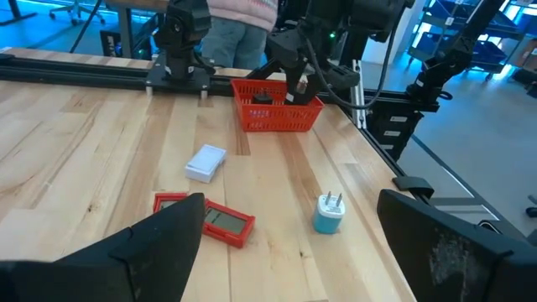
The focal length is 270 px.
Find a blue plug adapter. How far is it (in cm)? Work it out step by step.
Position in the image: (329, 214)
Edge pixels: (326, 234), (332, 194)
Span in the image = √((332 − 326)² + (234 − 194)²) = 40 px
Real span ≈ 4.6 cm
Distance from the camera = focal length × real span ÷ span in the image = 270 × 4.6 ÷ 40 = 31.1 cm
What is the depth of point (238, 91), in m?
0.529
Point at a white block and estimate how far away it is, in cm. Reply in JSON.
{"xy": [205, 163], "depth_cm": 36.4}
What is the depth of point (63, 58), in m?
0.601
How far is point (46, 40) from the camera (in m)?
2.840
